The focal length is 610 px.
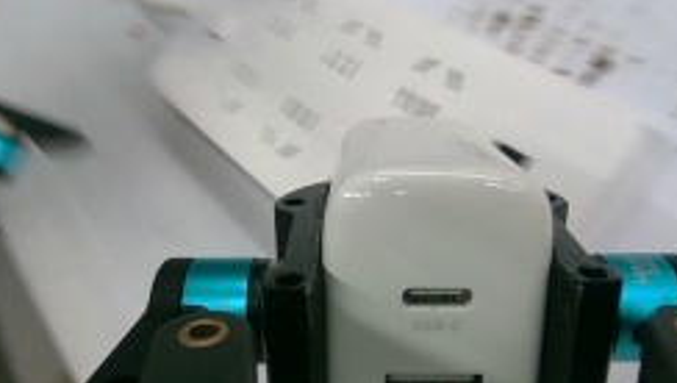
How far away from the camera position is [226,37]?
0.273m

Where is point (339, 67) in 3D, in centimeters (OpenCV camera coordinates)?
(0.1, -4.7, 23.1)

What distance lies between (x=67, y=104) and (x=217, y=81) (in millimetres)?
160

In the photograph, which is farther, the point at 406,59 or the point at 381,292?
the point at 406,59

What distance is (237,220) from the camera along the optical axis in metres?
0.269

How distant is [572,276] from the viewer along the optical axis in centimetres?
7.6

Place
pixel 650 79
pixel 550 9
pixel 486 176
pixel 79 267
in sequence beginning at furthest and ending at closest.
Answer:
pixel 79 267 → pixel 550 9 → pixel 650 79 → pixel 486 176

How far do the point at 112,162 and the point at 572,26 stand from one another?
9.51 inches

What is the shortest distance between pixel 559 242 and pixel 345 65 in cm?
15.7

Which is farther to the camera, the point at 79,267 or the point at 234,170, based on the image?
the point at 79,267

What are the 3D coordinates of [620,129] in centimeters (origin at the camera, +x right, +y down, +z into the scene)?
(7.9, -1.8, 16.8)

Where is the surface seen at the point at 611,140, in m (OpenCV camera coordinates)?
(0.077, -0.014, 0.168)

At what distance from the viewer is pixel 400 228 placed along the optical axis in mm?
77

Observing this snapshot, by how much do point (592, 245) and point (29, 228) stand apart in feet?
1.007

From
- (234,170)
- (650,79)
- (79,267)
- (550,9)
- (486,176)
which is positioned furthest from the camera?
(79,267)

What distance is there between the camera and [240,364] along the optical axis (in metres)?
0.065

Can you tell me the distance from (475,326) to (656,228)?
0.416 ft

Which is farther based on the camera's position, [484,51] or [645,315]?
[484,51]

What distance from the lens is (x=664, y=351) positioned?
6.6cm

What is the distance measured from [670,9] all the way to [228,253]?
0.637 feet

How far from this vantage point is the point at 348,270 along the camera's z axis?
0.079 metres

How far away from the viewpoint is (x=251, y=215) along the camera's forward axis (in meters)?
0.266

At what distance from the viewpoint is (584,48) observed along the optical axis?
21.5 centimetres
